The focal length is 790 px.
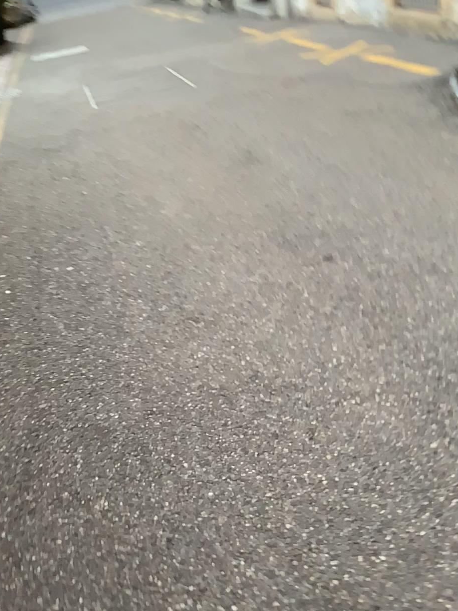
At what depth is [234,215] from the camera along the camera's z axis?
4429 millimetres

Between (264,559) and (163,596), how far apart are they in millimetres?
261

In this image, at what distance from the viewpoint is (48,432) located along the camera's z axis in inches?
103

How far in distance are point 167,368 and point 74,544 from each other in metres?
0.96

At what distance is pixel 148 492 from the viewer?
2.23 metres

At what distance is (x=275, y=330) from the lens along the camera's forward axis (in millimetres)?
3059

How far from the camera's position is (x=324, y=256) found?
368 centimetres

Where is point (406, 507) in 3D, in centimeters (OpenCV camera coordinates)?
(45, 51, 199)

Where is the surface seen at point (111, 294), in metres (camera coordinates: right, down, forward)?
(-0.55, -0.06, 3.70)

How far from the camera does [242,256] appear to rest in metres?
3.86

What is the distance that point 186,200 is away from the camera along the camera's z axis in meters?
4.81

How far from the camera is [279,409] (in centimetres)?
252

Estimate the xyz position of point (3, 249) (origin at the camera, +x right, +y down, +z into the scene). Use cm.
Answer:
(-133, -33, 462)

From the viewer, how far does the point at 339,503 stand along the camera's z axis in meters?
2.05
